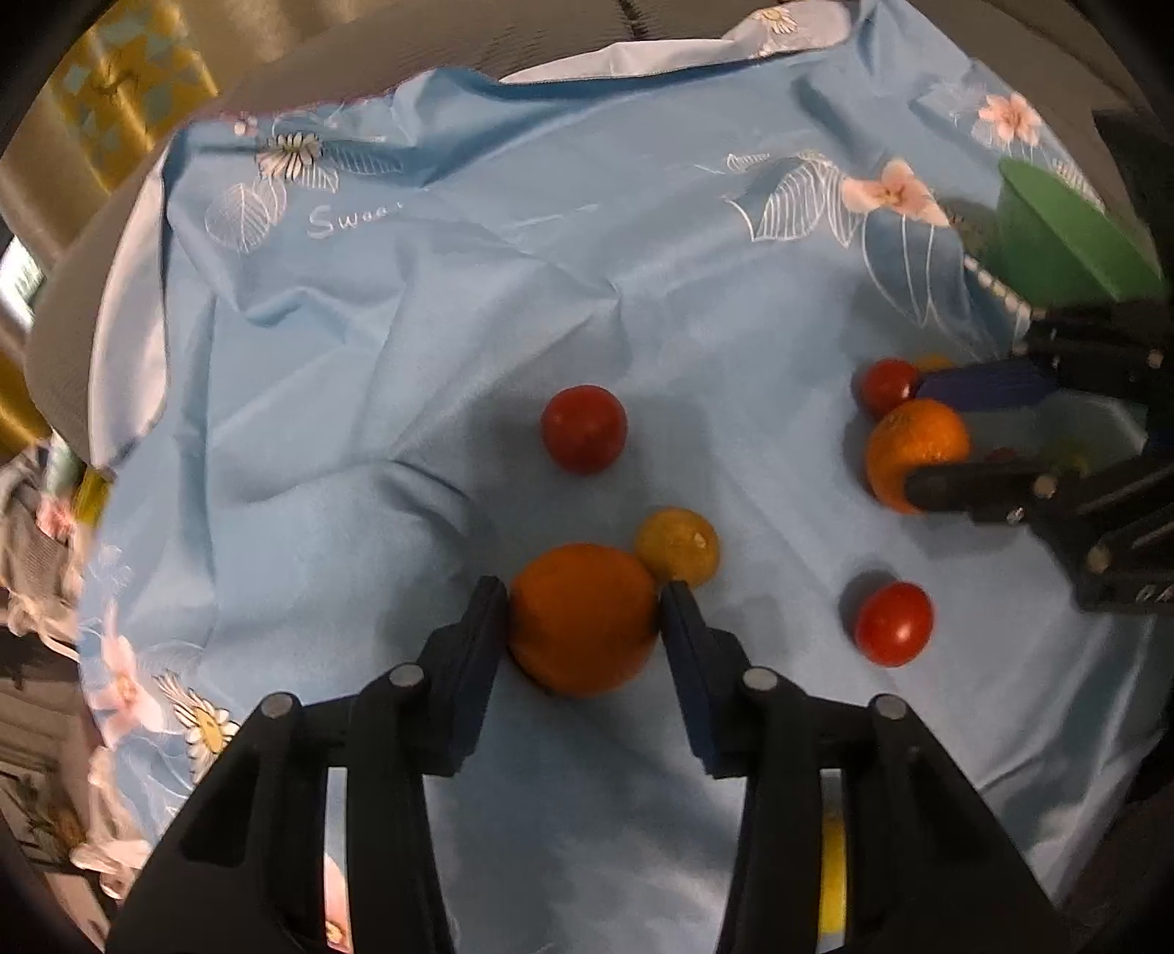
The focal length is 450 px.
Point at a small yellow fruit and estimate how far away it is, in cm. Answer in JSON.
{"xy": [679, 544], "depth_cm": 13.1}
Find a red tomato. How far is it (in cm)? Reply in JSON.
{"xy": [585, 422], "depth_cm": 15.2}
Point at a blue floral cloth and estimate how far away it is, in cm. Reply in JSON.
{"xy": [389, 276], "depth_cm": 22.6}
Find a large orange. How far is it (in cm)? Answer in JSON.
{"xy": [585, 601], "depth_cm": 11.0}
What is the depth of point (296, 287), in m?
0.230
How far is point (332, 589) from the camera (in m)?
0.135
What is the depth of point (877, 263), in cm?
18.6
